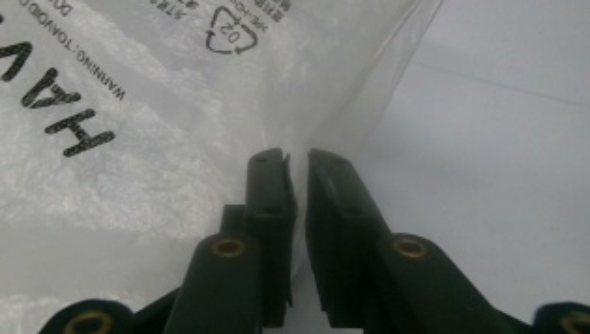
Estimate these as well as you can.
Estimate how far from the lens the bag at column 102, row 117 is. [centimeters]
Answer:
roughly 13.1 cm
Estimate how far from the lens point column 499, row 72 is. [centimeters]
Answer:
roughly 23.4 cm
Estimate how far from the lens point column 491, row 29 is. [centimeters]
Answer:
roughly 24.8 cm
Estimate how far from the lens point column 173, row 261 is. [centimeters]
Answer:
roughly 11.0 cm
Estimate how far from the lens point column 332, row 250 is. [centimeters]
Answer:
roughly 8.2 cm
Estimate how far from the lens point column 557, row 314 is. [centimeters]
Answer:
roughly 6.4 cm
